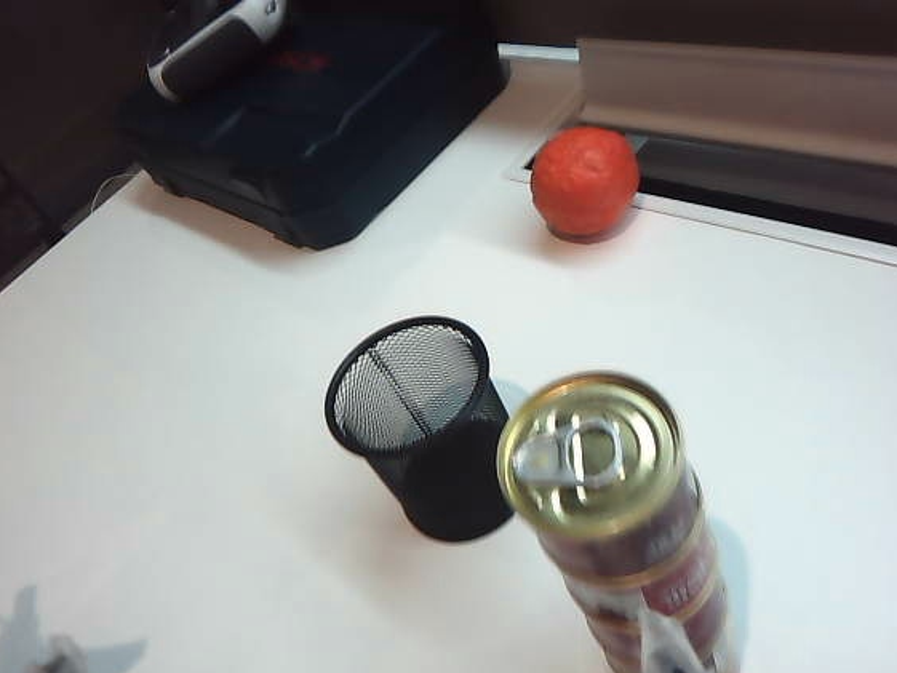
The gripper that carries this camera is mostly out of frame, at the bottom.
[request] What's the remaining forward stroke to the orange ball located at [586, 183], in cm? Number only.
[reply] 42.3
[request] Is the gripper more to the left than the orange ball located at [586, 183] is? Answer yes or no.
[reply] Yes.
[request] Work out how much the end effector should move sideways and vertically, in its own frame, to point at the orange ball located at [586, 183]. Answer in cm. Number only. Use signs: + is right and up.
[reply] (10.4, -5.9)
